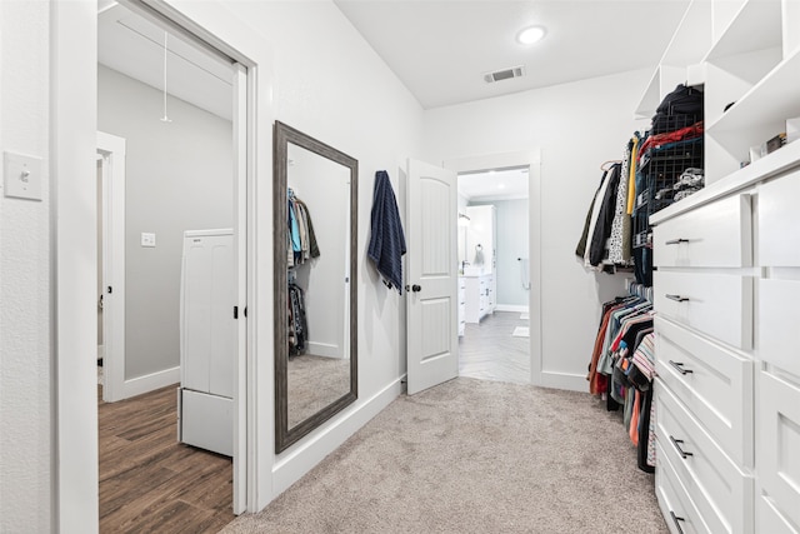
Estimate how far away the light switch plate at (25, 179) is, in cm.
92.9
